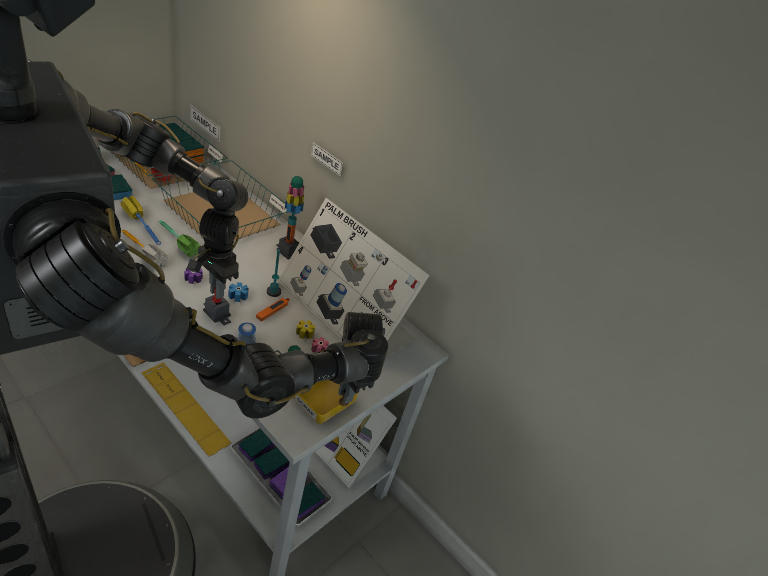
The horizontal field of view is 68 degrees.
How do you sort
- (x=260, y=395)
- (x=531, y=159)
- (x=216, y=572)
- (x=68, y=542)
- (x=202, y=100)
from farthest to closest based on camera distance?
(x=202, y=100)
(x=216, y=572)
(x=68, y=542)
(x=531, y=159)
(x=260, y=395)

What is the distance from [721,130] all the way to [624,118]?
17.4 cm

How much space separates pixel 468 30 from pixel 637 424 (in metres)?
0.98

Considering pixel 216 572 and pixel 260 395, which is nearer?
pixel 260 395

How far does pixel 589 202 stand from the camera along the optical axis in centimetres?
122.4

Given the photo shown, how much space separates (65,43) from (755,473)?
90.01 inches

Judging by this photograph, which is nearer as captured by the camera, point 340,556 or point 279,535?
point 279,535

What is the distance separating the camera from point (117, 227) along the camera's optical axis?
0.76 m

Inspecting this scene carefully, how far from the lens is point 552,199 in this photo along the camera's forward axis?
1.28m

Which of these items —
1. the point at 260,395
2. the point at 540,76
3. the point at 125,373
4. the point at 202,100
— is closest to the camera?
the point at 260,395

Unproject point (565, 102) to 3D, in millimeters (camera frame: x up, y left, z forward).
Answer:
(385, -376, 1186)

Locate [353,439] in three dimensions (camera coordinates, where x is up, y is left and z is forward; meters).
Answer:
(-0.506, 0.102, 1.910)

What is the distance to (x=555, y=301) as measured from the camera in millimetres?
1370

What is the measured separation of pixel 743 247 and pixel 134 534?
165.3cm

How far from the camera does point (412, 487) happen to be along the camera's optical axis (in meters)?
2.07

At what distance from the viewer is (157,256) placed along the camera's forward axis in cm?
168.1

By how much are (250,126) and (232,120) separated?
111 millimetres

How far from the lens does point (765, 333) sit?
1.07m

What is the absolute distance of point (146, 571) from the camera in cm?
153.5

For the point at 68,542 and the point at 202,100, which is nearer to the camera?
the point at 68,542

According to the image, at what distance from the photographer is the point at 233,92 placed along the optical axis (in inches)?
78.67

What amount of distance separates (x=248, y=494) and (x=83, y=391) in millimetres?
867

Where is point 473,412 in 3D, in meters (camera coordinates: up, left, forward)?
(-0.371, -0.267, 1.705)
